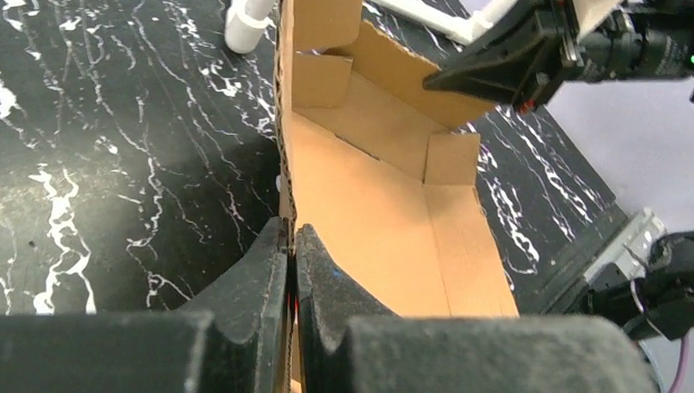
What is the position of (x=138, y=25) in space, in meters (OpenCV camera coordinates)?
(-0.199, -0.164, 0.434)

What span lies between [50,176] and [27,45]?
0.12 meters

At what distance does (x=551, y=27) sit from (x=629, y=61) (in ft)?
0.26

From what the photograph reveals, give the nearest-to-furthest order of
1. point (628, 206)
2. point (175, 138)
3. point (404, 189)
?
point (175, 138)
point (404, 189)
point (628, 206)

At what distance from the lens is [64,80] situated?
36.6 cm

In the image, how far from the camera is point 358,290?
3.65 inches

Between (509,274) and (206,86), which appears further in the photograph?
(509,274)

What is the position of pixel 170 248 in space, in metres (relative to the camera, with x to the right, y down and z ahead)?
(-0.132, 0.039, 0.351)

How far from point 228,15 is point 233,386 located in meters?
0.49

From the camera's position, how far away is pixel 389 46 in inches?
16.77

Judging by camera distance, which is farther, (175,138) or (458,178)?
(458,178)

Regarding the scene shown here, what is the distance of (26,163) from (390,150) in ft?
1.06

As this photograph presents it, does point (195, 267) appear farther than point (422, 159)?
No

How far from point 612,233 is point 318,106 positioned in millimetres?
501

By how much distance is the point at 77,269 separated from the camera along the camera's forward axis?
0.31 m

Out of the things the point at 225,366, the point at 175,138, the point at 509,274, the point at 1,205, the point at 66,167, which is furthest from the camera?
the point at 509,274

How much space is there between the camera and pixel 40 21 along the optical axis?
1.242 ft

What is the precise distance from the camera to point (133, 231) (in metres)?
0.34

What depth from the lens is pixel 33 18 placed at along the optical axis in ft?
1.24

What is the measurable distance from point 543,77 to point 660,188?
48.3cm

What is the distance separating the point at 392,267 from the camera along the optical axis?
1.422ft

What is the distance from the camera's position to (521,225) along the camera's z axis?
0.60 metres

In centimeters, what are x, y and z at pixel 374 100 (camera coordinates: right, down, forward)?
(2.6, -9.3, 46.9)
